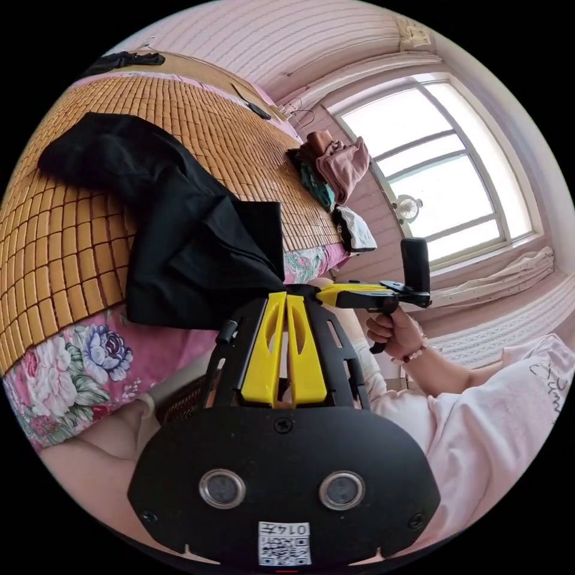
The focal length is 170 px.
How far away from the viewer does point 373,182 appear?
4.809ft

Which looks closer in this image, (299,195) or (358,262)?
(299,195)

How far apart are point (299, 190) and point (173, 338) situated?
2.316ft

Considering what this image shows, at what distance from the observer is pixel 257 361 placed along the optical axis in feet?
0.242

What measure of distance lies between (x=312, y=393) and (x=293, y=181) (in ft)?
2.539

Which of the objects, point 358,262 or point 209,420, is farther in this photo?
point 358,262

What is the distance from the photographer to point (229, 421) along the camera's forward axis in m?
0.046

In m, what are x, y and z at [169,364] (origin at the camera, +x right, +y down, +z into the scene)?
(-0.166, 0.097, 0.185)

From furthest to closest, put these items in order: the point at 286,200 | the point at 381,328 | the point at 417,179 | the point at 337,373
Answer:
the point at 417,179 > the point at 286,200 > the point at 381,328 > the point at 337,373

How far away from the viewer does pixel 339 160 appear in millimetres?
602

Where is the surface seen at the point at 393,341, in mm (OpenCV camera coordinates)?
(174, 79, 245)

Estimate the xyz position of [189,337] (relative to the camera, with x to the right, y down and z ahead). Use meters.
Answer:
(-0.143, 0.062, 0.211)

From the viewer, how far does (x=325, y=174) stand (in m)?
0.633

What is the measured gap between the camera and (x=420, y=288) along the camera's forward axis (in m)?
0.216

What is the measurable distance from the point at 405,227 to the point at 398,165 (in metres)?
0.787

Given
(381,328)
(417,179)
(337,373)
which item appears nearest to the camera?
(337,373)

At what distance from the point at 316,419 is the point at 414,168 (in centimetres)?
231.8

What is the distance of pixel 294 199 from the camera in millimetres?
579

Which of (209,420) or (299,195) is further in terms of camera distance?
(299,195)

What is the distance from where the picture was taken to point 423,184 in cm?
126.0

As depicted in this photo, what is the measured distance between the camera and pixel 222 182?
321mm

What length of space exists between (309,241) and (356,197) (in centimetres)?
154.7

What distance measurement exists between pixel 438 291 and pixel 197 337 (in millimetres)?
1968
